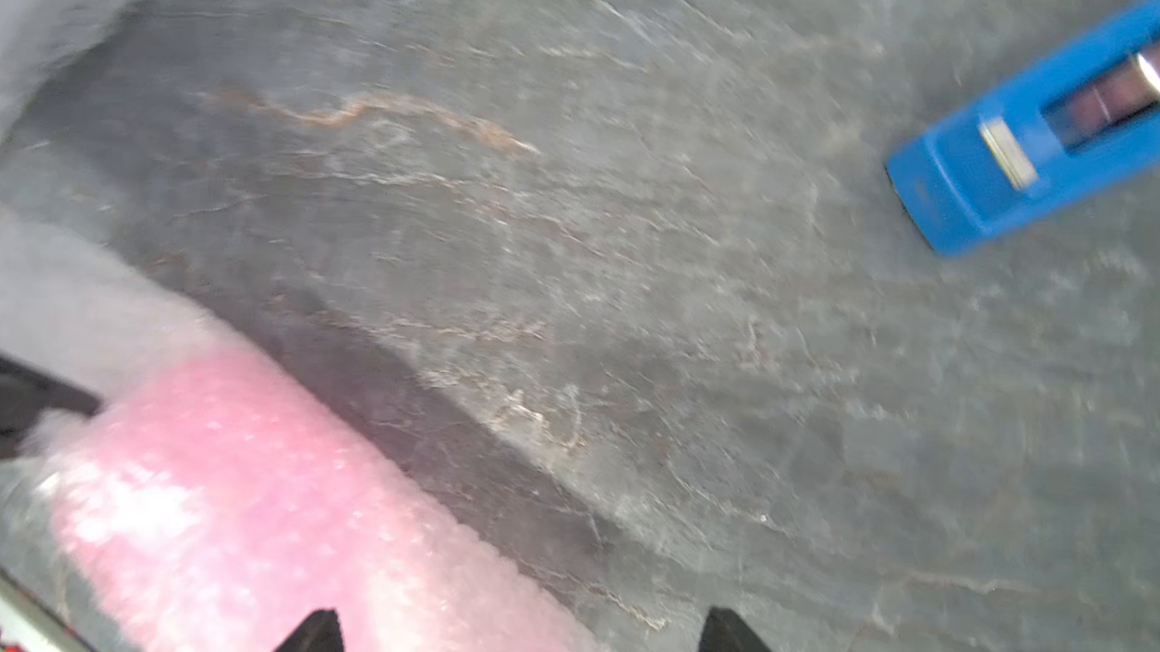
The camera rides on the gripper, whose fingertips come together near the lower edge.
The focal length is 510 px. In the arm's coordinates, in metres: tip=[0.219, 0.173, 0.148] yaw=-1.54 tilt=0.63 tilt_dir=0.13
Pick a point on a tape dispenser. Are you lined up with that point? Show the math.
Tape dispenser: pixel (1076, 117)
Where the gripper would land if it went straight down: (540, 526)
Gap right in the image: about 0.211 m
Gap up in the image: about 0.155 m
Image right, in the arm's axes = (cos(yaw), sin(yaw)) = (cos(-1.54), sin(-1.54)) = (0.031, -1.000)
Image up, in the arm's axes = (-sin(yaw), cos(yaw)) = (1.000, 0.031)
Move = gap right * image right + gap up * image up = 0.211 * (0.031, -1.000) + 0.155 * (1.000, 0.031) = (0.162, -0.206) m
Goal = tip + move = (0.219, 0.173) + (0.162, -0.206) = (0.381, -0.033) m
Length of the move = sqrt(0.162^2 + (-0.206)^2) = 0.262 m
Lined up (within 0.02 m)? 0.262 >= 0.02, so no
